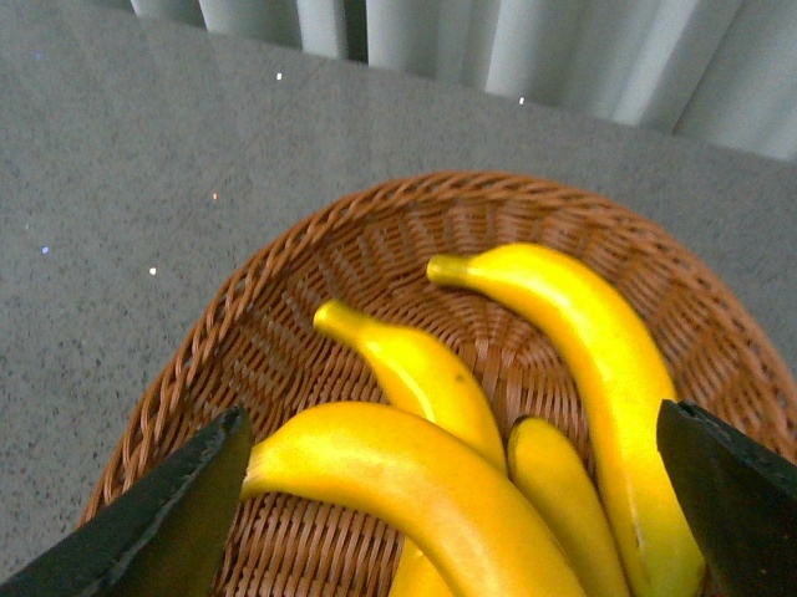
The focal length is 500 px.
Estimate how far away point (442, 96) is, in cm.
43.3
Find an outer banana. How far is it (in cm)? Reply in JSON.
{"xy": [546, 469], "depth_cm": 20.6}
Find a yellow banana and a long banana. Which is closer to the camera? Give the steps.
Yellow banana: pixel (366, 457), depth ≈ 15.6 cm
Long banana: pixel (425, 379), depth ≈ 20.8 cm
Compare the depths: 15.6 < 20.8
Closer: yellow banana
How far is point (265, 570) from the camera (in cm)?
21.1
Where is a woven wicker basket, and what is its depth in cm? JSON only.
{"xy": [253, 353], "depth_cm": 23.4}
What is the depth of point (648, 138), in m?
0.404
